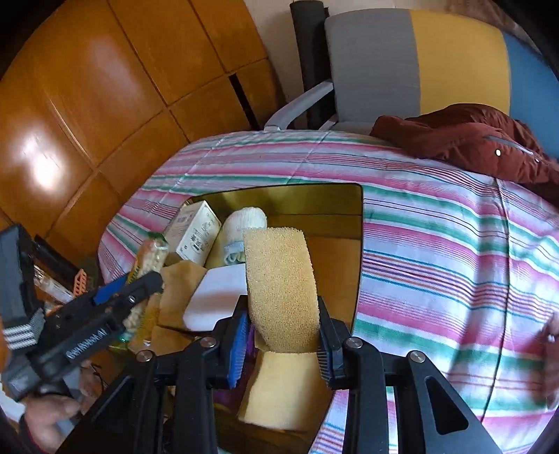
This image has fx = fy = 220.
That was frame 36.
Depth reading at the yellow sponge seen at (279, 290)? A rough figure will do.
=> 0.10 m
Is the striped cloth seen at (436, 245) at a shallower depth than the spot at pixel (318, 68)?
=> Yes
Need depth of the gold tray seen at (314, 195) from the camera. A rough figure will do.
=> 0.25 m
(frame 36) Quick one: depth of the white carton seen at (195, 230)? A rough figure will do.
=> 0.27 m
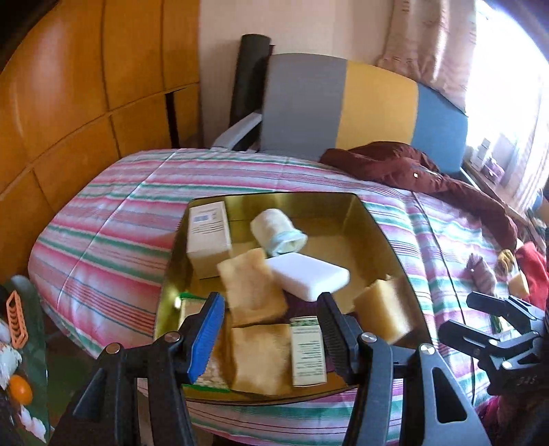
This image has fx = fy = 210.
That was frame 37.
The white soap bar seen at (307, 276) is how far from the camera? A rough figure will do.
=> 0.20 m
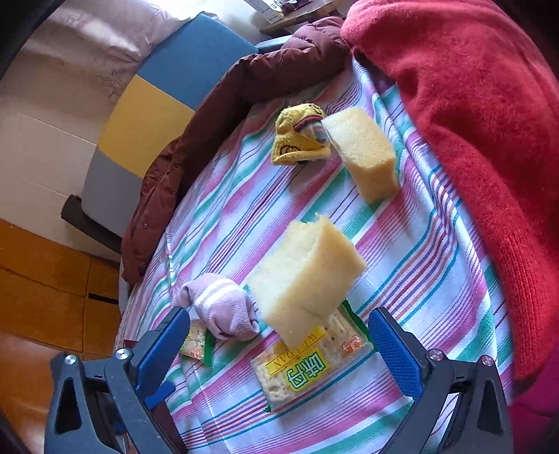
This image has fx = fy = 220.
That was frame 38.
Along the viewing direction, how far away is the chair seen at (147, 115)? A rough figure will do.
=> 0.64 m
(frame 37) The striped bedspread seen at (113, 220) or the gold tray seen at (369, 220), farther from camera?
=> The striped bedspread
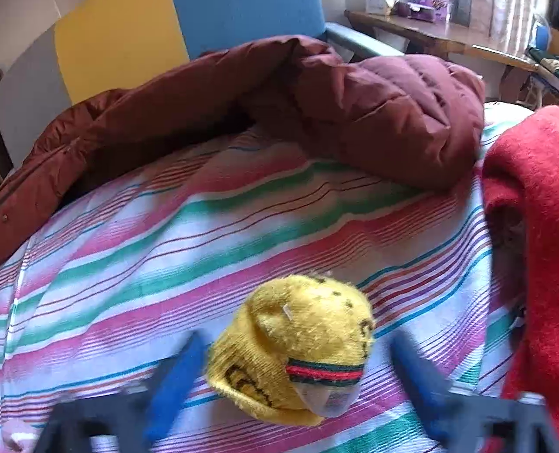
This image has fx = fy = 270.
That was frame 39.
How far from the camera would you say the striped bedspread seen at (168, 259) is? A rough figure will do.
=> 0.17 m
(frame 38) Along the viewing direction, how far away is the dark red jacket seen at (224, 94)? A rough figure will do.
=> 0.29 m
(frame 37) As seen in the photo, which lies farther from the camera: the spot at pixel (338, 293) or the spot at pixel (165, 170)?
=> The spot at pixel (165, 170)
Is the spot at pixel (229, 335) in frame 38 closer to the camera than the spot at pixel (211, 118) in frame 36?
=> Yes
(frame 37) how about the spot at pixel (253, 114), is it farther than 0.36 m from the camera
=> Yes
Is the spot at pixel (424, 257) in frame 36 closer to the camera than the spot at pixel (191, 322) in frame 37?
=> No
